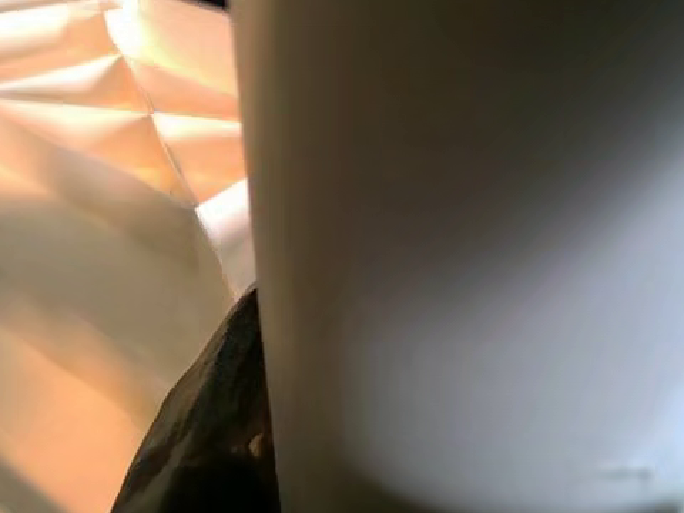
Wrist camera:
- range to the surface at [542, 271] (centimetres): 5
- depth at the surface at [470, 237] (centimetres): 4
- the surface at [664, 241] range from camera (centimetres): 4
- farther item, the surface at [255, 421] vs the surface at [614, 42]: surface at [255, 421]
- the surface at [583, 100] range from camera (centimetres): 4
- 3D distance between the surface at [664, 241] and the surface at [255, 421] (centimetres): 4
- the surface at [526, 238] distance to camera (centimetres): 4
- range the surface at [526, 238] to the surface at [583, 100] (centimetres): 1
